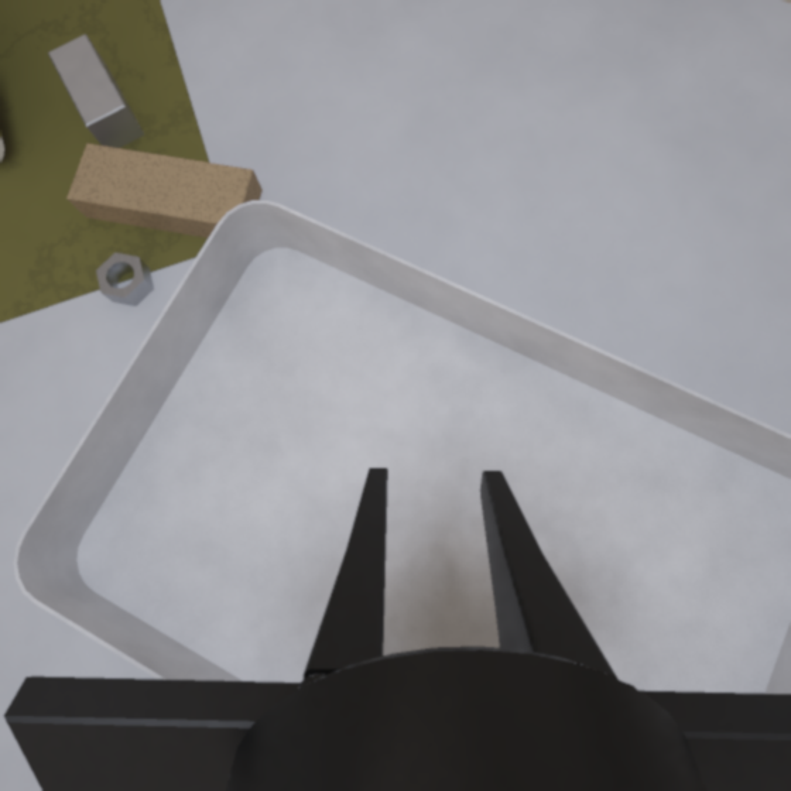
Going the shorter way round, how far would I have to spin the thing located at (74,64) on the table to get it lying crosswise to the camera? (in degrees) 60
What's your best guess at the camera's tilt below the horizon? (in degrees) 76
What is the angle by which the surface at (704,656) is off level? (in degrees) 0
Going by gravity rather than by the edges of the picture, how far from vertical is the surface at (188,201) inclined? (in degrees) 90
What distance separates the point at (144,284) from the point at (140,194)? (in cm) 5.2
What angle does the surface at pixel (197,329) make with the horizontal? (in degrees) 90
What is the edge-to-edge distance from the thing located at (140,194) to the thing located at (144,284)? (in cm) 2.4
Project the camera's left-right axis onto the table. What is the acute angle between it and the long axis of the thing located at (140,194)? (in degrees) 12
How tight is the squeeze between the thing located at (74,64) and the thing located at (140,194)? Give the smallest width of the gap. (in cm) 0.8
